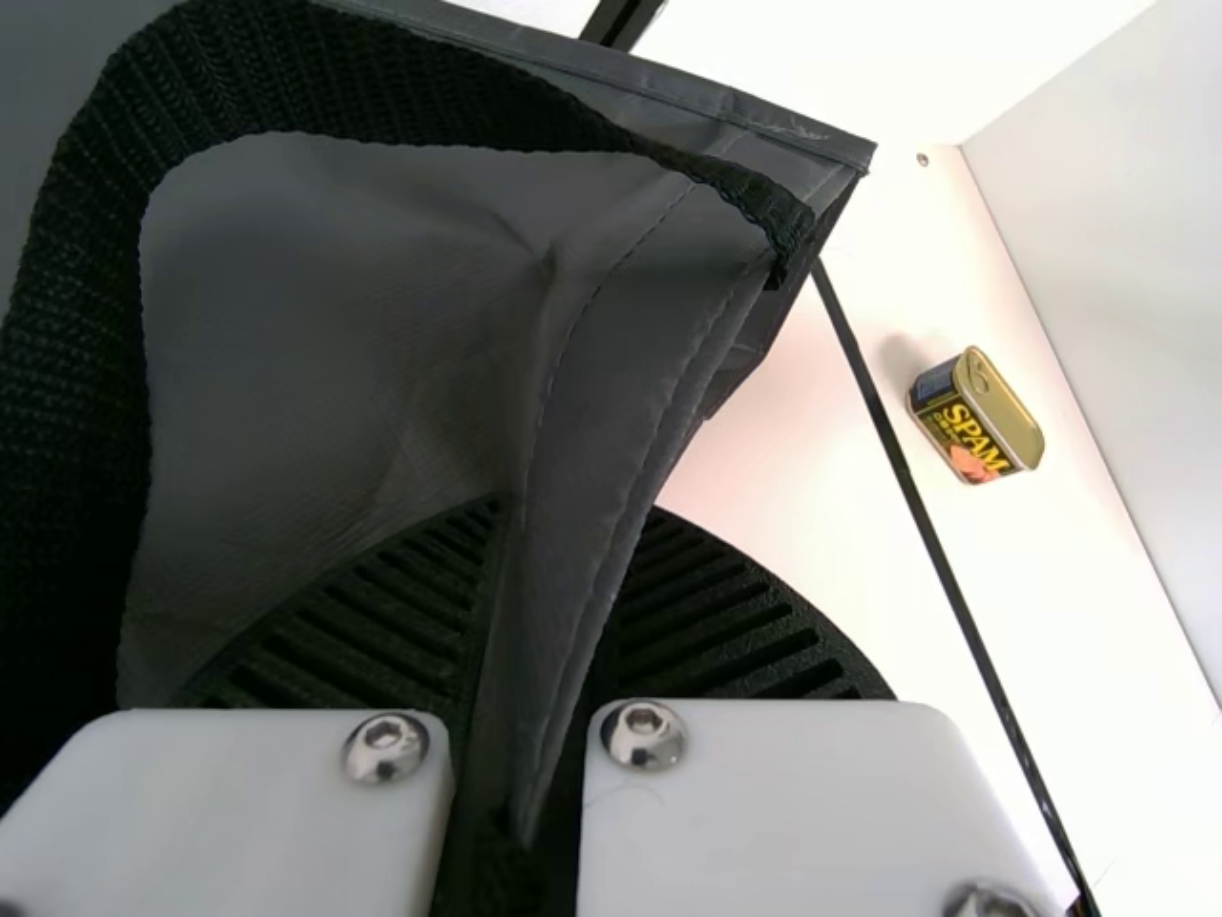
> teleop here, will the tin fit between the pads at 5 cm open?
A: Yes
B: No
B: No
> Figure out the length of the tin.
A: 16 cm
B: 10 cm
B: 10 cm
> Give the depth of the tin relative to the camera.
A: 18 cm
B: 37 cm
C: 26 cm
D: 52 cm
D: 52 cm
